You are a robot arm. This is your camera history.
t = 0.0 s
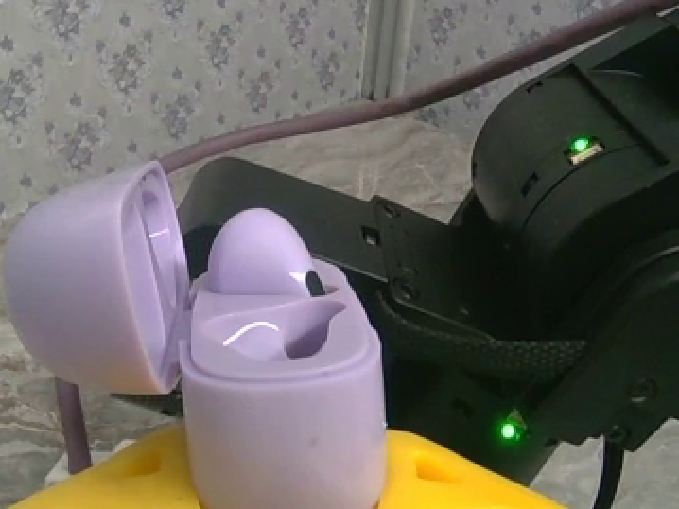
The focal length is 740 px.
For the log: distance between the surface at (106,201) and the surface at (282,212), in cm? About 11.4 centimeters, straight-line.
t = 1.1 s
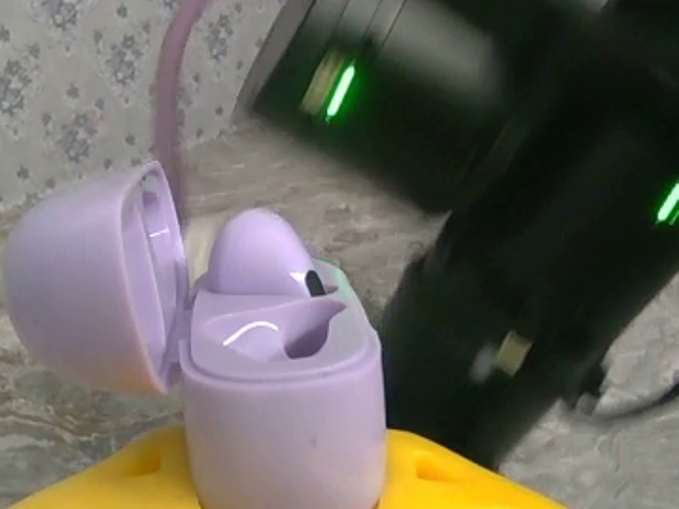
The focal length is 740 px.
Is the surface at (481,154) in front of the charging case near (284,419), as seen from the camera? No
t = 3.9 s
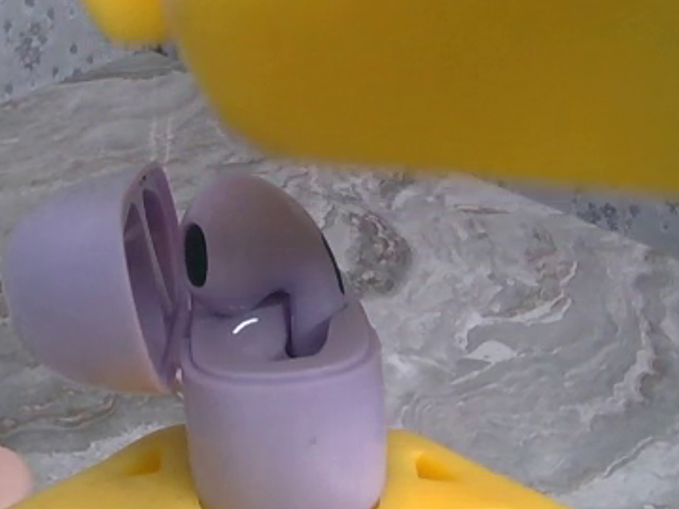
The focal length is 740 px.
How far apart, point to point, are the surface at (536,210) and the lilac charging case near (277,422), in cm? It's about 64.8 centimeters.
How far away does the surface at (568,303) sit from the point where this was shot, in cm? About 57.8 centimeters.
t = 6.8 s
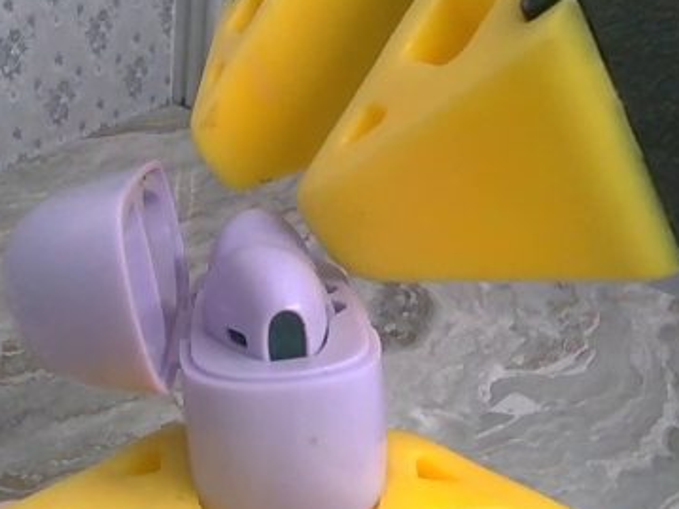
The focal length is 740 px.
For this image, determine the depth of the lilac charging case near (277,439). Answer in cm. 6.7 centimeters.
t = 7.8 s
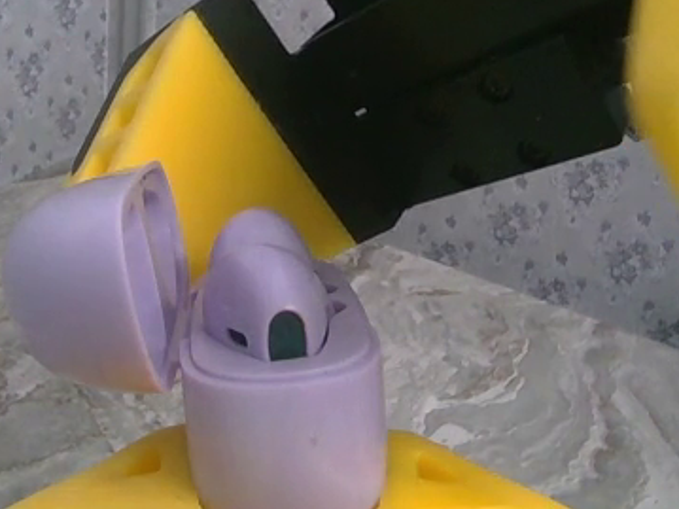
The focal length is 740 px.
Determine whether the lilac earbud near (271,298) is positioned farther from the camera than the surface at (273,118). No
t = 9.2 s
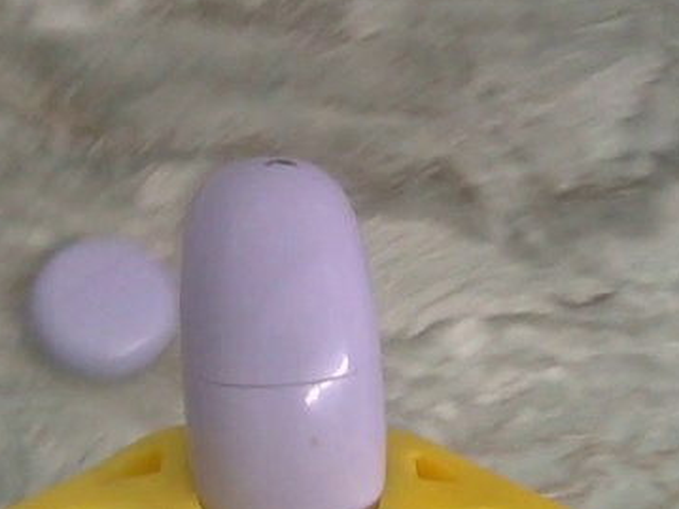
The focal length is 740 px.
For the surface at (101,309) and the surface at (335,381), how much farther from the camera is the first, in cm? 17.3 centimeters more distance.
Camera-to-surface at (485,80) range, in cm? Depth: 42.9 centimeters.
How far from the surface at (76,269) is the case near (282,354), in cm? Around 19.7 centimeters, point to point.
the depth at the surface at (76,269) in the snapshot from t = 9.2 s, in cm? The surface at (76,269) in the snapshot from t = 9.2 s sits about 24.6 centimeters away.
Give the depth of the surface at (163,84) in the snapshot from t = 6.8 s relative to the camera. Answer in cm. About 88.8 centimeters from the camera.
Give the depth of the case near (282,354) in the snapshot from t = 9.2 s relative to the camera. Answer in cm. 6.7 centimeters from the camera.
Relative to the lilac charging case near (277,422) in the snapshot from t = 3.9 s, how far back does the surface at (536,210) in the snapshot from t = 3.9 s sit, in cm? It's 62.0 centimeters deeper.
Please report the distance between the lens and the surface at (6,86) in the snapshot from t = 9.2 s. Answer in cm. I'd estimate 29.9 centimeters.
